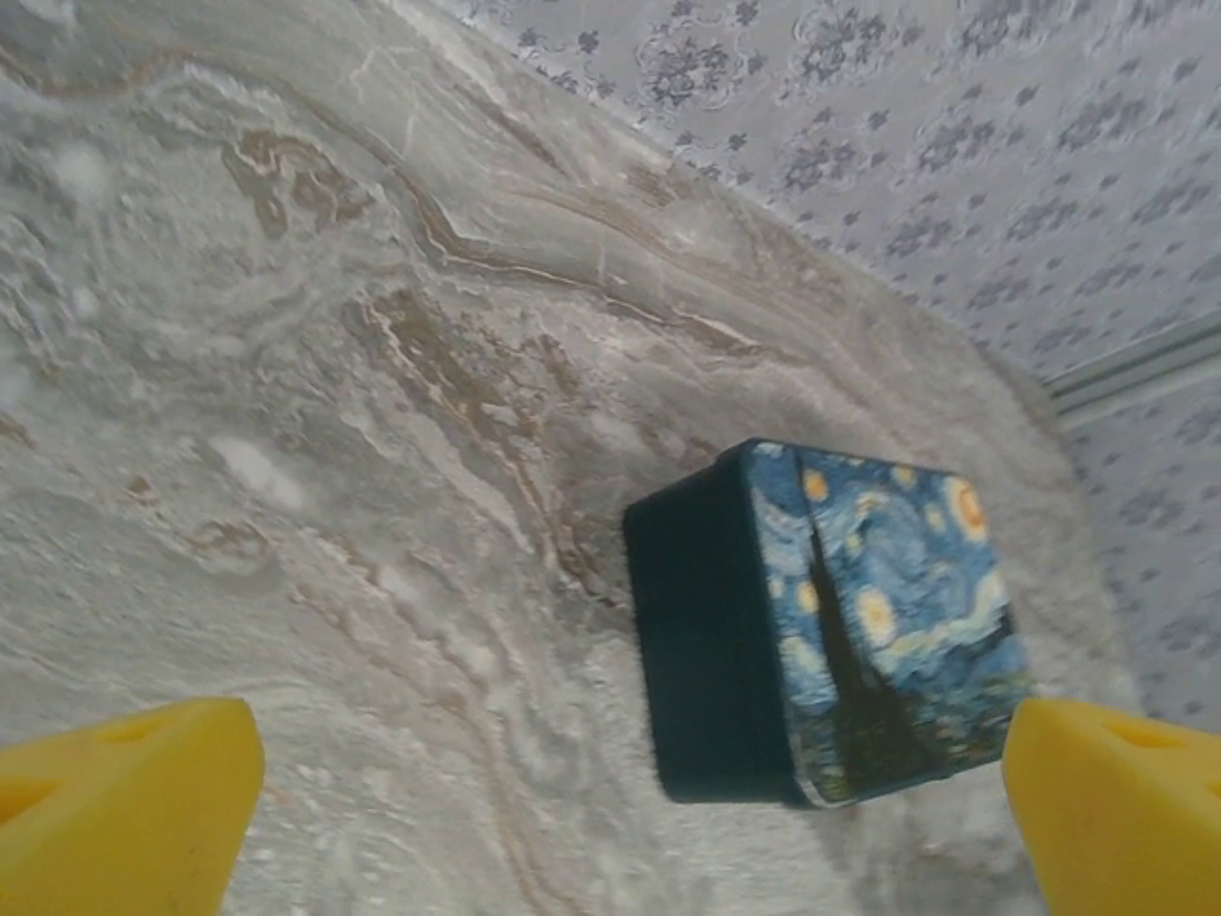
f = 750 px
The blue painted box width (cm)? Return JSON.
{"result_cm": 13}

The blue painted box is how far from the camera (cm)? Return JSON.
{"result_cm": 26}

